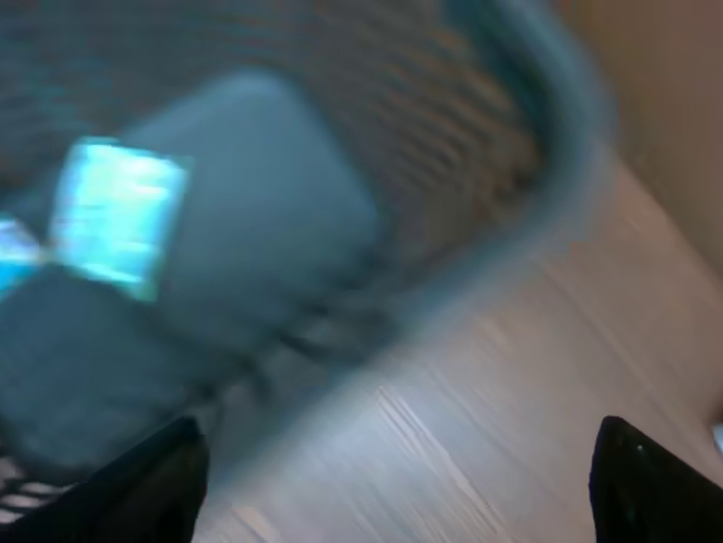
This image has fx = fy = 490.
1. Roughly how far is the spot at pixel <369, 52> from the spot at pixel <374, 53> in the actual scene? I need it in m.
My estimate is 0.006 meters.
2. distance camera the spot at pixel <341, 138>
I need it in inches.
Depth: 17.7 inches.
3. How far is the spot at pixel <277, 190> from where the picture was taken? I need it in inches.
Somewhere near 17.9 inches.
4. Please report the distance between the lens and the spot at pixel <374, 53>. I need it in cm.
Around 33.7 centimeters.
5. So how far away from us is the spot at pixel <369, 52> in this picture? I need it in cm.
34.1 centimeters or so.
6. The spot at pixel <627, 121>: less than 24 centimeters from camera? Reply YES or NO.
NO
